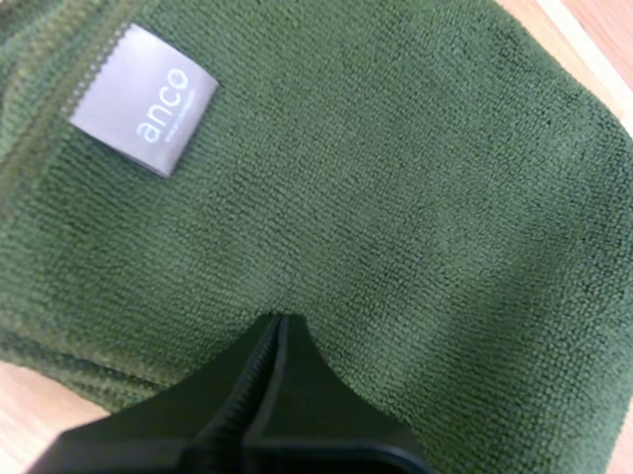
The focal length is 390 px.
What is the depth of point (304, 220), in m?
0.12
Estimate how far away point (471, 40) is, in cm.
14.5
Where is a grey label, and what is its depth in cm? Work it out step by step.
Pixel: (144, 99)
Endpoints: (117, 150), (175, 49)
Size in the image = √((175 - 117)² + (150 - 49)²) = 116 px
Real size ≈ 3.2 cm
Distance = focal length × real size / size in the image = 390 × 3.2 / 116 = 10.8 cm
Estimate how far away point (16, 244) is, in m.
0.09
